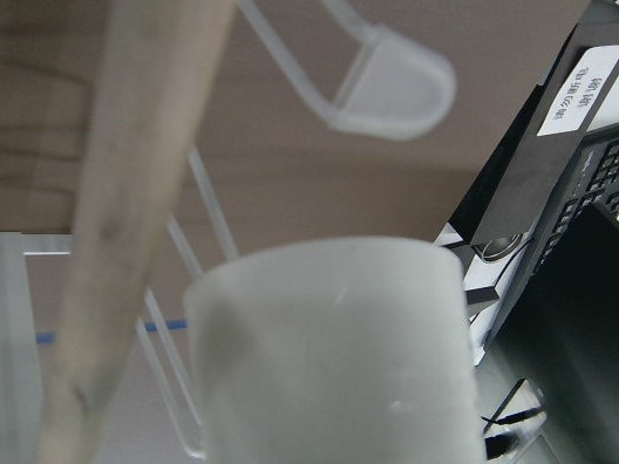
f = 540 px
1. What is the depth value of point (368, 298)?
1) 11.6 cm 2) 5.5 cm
1
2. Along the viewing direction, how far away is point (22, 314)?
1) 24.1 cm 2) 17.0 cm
1
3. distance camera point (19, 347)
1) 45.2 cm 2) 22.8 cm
2
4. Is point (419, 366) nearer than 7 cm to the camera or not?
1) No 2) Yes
1
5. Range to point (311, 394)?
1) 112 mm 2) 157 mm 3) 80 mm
1
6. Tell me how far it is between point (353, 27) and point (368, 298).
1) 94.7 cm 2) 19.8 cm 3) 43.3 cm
2
